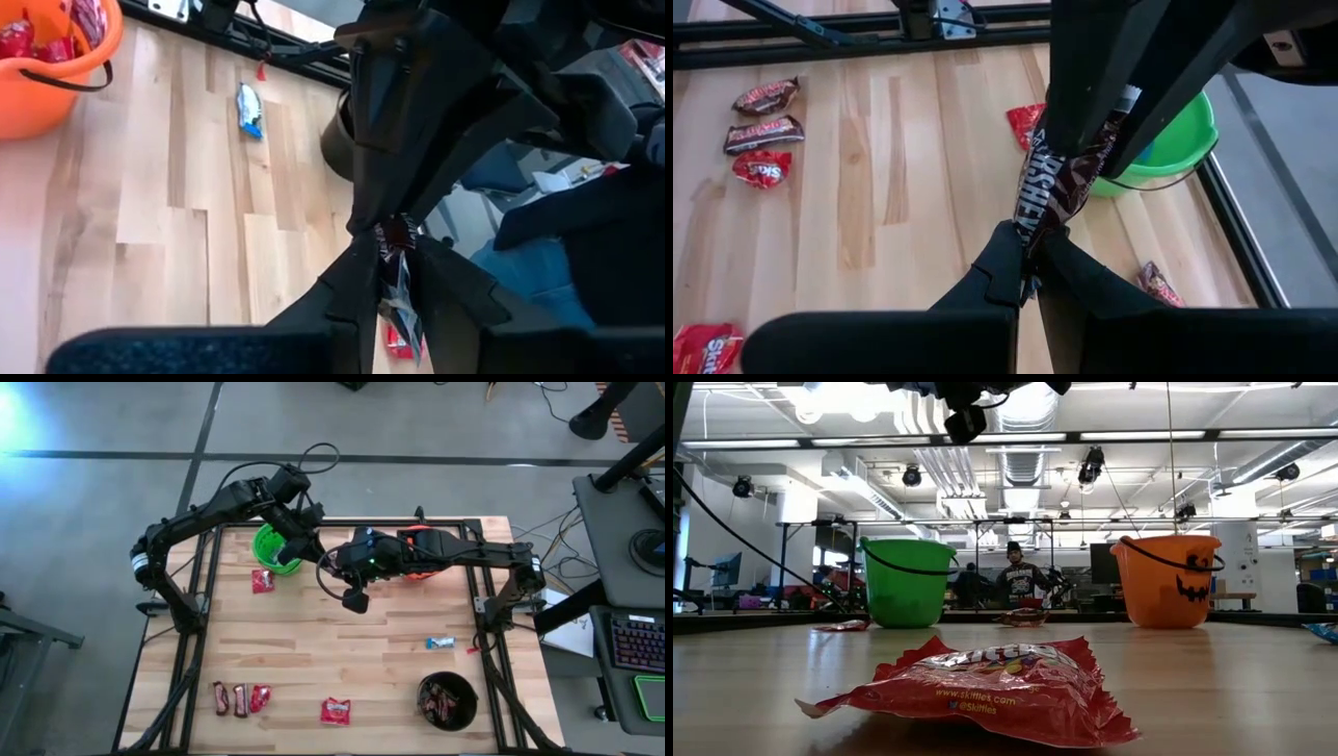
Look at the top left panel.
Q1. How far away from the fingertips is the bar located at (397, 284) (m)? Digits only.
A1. 0.018

